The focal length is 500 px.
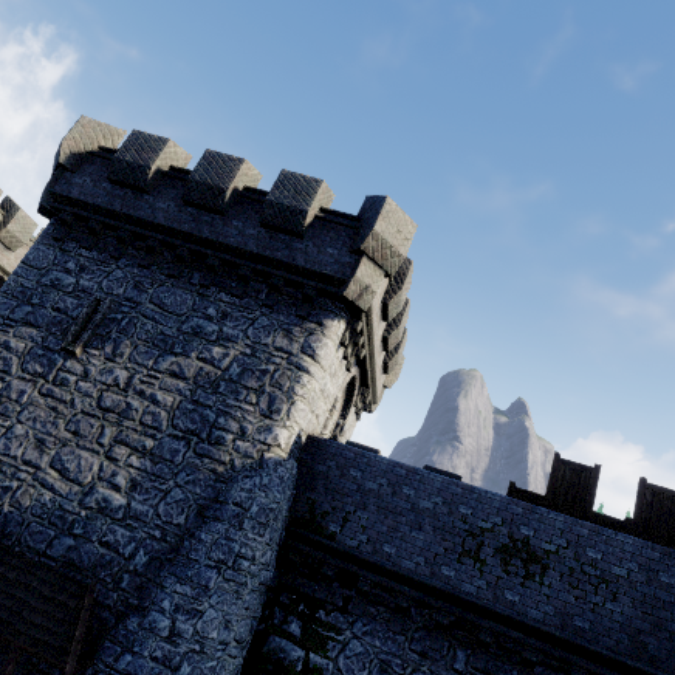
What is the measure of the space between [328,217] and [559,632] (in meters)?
11.9

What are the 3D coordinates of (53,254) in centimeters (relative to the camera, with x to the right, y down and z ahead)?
(-845, -245, 1549)

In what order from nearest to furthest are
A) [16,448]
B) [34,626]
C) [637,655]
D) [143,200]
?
[637,655] → [34,626] → [16,448] → [143,200]

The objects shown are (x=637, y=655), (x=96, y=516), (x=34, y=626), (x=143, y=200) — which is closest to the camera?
(x=637, y=655)

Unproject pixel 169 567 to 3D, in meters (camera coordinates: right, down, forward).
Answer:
(-3.78, 5.22, 11.26)

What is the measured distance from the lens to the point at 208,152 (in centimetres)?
1534

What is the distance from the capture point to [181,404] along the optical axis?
1305 centimetres

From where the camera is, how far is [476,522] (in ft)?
38.5

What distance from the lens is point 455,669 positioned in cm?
1084

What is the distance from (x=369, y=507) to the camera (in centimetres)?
1259

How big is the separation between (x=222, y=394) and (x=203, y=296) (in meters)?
3.05

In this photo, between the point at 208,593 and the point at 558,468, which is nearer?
the point at 208,593

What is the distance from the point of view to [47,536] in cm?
1194

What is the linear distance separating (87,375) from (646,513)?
1487 centimetres

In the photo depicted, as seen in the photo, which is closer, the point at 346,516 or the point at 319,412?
the point at 346,516

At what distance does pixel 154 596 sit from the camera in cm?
1086

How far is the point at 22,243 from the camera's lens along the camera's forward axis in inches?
1033

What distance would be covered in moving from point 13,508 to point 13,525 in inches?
16.0

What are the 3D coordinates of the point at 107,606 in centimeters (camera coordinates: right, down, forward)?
(-512, 602, 1115)

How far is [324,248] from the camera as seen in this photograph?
14.1 m

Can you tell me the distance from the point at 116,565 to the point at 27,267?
9242 millimetres

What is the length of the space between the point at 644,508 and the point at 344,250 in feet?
33.8

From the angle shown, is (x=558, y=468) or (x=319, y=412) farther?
(x=319, y=412)
